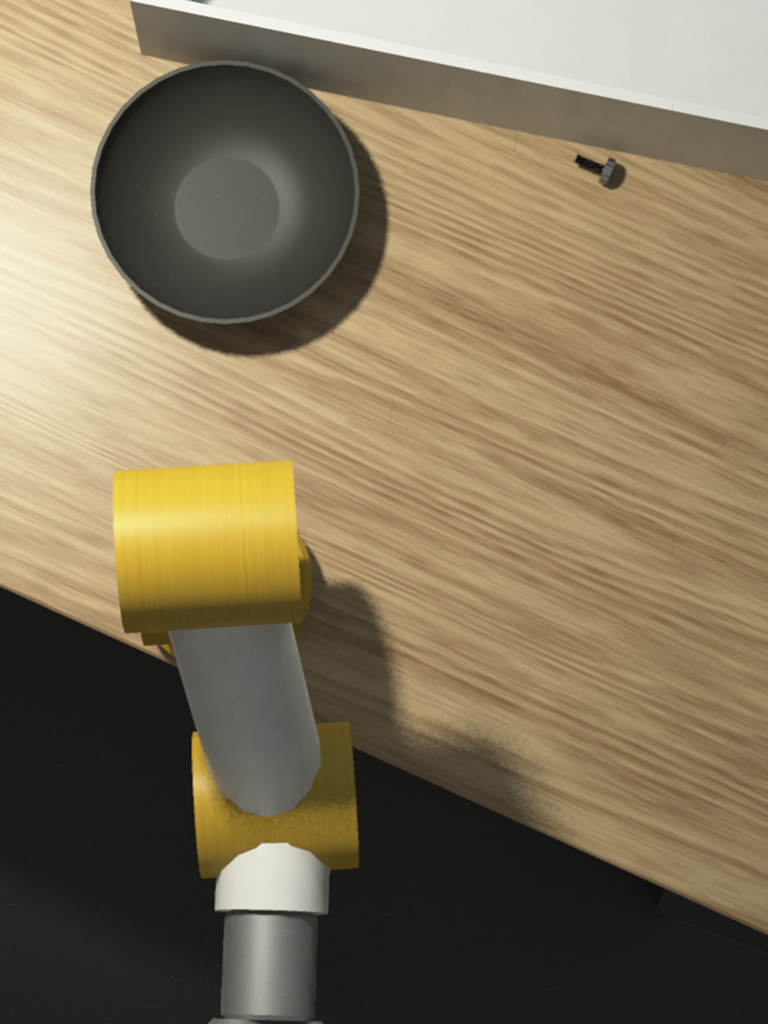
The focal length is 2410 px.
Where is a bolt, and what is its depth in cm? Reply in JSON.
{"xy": [597, 167], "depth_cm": 167.2}
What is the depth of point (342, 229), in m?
1.636
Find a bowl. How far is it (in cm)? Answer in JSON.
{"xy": [224, 191], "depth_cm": 166.9}
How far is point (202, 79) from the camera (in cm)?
164.3
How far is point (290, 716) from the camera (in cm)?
142.5
